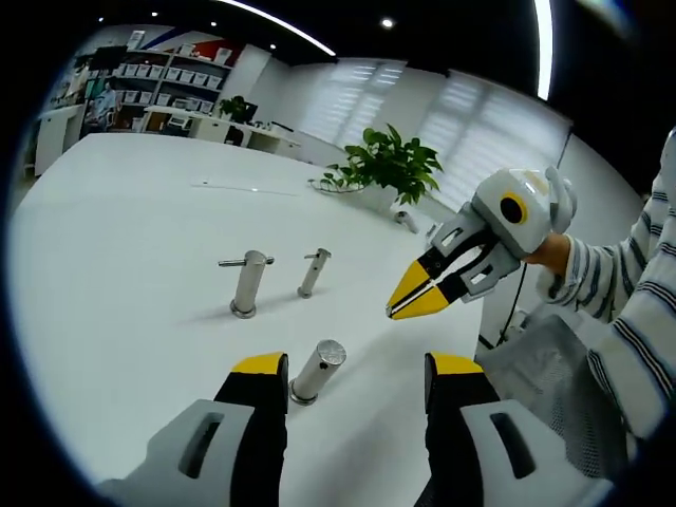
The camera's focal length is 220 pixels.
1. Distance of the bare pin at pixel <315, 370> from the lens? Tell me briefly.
Looks like 13.0 cm.
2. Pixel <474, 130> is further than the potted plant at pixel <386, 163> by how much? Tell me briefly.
Pixel <474, 130> is farther by 121.6 cm.
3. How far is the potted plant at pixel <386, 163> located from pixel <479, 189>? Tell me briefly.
roughly 68.4 cm
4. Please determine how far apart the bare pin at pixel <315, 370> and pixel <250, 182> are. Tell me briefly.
Straight line: 53.9 cm.
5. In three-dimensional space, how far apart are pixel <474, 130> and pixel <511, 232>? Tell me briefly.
About 267.5 cm.
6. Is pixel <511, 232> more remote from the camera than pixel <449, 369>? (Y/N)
Y
